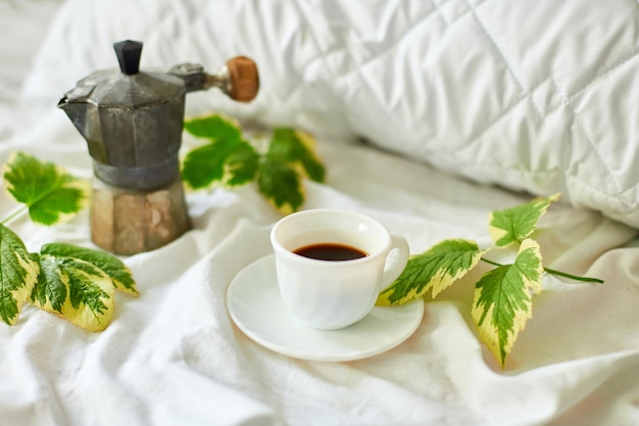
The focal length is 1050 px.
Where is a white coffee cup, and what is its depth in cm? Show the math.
Pixel: (335, 278)
Edge pixels: (277, 273), (407, 256)
Apparent size = √((407 − 277)² + (273 − 256)²) = 131 px
Real size ≈ 8.5 cm
Distance from the camera = focal length × real size ÷ apparent size = 1050 × 8.5 ÷ 131 = 68.1 cm
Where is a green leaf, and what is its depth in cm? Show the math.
Pixel: (507, 299)
Edge pixels: (488, 347), (531, 239)
Apparent size = √((531 − 488)² + (347 − 239)²) = 116 px
Real size ≈ 7.5 cm
Distance from the camera = focal length × real size ÷ apparent size = 1050 × 7.5 ÷ 116 = 67.9 cm
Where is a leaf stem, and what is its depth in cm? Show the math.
Pixel: (554, 273)
Edge pixels: (481, 259), (602, 282)
Apparent size = √((602 − 481)² + (282 − 259)²) = 123 px
Real size ≈ 8.5 cm
Distance from the camera = focal length × real size ÷ apparent size = 1050 × 8.5 ÷ 123 = 72.6 cm
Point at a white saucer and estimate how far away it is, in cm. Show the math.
Pixel: (304, 338)
Edge pixels: (227, 303), (406, 338)
Apparent size = √((406 − 227)² + (338 − 303)²) = 182 px
Real size ≈ 12.0 cm
Distance from the camera = focal length × real size ÷ apparent size = 1050 × 12.0 ÷ 182 = 69.2 cm
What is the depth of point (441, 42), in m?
0.791
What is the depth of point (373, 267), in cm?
66.9
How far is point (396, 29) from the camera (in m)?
0.807
